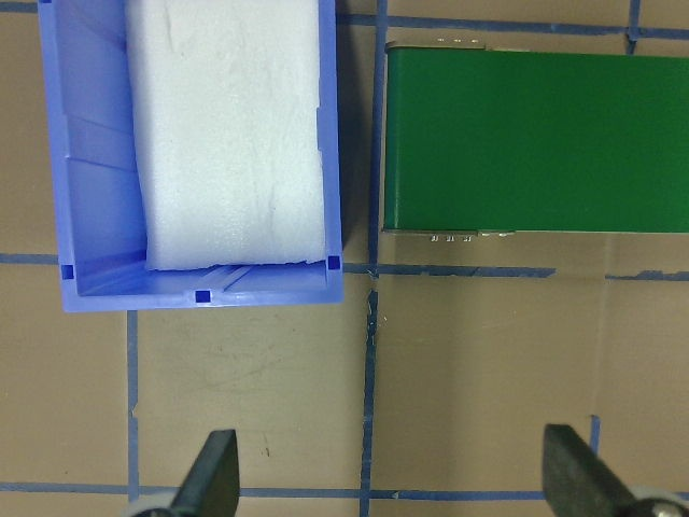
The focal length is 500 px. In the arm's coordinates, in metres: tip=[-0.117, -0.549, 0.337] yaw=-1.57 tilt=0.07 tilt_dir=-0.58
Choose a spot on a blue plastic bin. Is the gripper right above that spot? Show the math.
Blue plastic bin: pixel (99, 209)
Spot straight below the gripper: (350, 298)
Offset right in the image ≈ -0.199 m
Offset up in the image ≈ 0.089 m
Image right, in the arm's axes = (cos(yaw), sin(yaw)) = (cos(-1.57), sin(-1.57)) = (0.001, -1.000)
Image up, in the arm's axes = (-sin(yaw), cos(yaw)) = (1.000, 0.001)
Move = offset right × image right + offset up × image up = -0.199 × (0.001, -1.000) + 0.089 × (1.000, 0.001) = (0.089, 0.199) m
New position = tip + move = (-0.117, -0.549) + (0.089, 0.199) = (-0.028, -0.350) m
Length of the move = √(0.089² + 0.199²) = 0.218 m
Lined up (within 0.02 m)? 0.218 ≥ 0.02, so no
